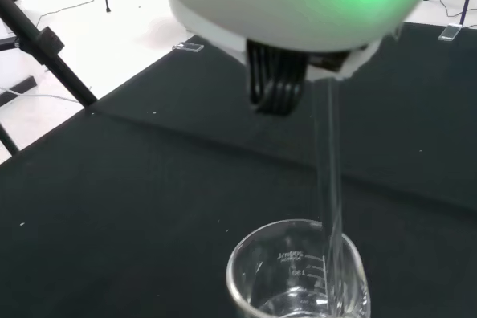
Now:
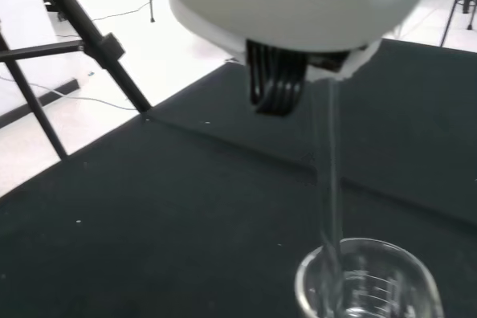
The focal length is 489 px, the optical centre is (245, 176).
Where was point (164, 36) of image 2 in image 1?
[120, 26]
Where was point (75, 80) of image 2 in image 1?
[31, 77]
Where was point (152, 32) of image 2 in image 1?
[106, 22]
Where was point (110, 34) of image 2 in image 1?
[46, 29]
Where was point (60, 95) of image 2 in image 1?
[16, 95]
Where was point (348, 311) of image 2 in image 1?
[288, 292]
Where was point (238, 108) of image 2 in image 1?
[186, 95]
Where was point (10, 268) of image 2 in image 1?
out of view
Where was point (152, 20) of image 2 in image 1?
[108, 10]
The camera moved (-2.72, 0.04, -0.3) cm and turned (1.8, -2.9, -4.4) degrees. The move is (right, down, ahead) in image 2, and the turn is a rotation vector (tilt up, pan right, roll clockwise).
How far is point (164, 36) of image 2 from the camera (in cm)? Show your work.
Match in image 1: (120, 26)
Lens distortion: small
With the camera's turn undone = (120, 26) rotated by (-1.8, 2.9, 4.4) degrees = (158, 36)
Disparity in x = 158 - 164 = -6 px, too small to triangulate
Depth by eye ≈ 277.4 cm
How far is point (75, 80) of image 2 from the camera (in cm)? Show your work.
Match in image 1: (31, 77)
Lens distortion: small
With the camera's turn undone = (31, 77) rotated by (-1.8, 2.9, 4.4) degrees = (68, 80)
Disparity in x = 68 - 75 = -7 px, too small to triangulate
Depth by eye ≈ 232.8 cm
